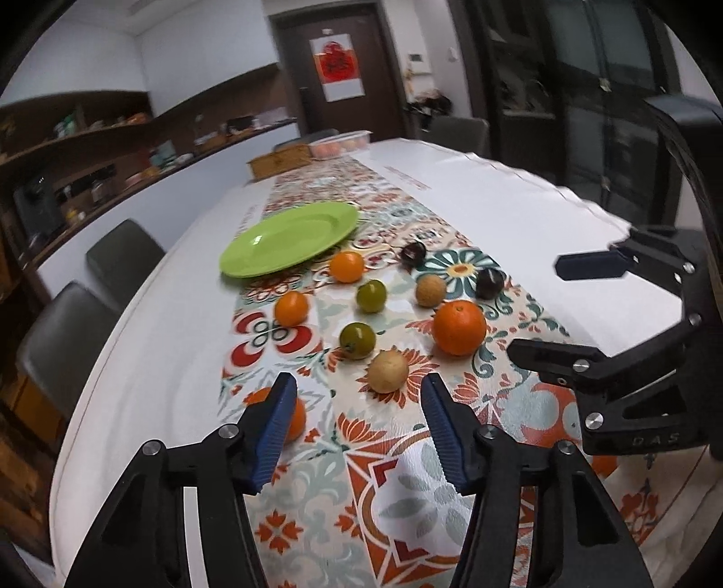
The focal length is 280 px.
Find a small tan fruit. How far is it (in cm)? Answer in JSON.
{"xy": [387, 372], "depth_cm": 17.0}
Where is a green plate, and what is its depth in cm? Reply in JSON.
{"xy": [289, 237], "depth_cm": 41.6}
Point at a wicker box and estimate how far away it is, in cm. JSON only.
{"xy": [297, 156], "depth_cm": 98.8}
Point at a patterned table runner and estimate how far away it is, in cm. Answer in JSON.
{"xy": [360, 505], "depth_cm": 12.7}
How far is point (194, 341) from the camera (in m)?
0.276
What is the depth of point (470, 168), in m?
0.552
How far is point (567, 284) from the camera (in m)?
0.217
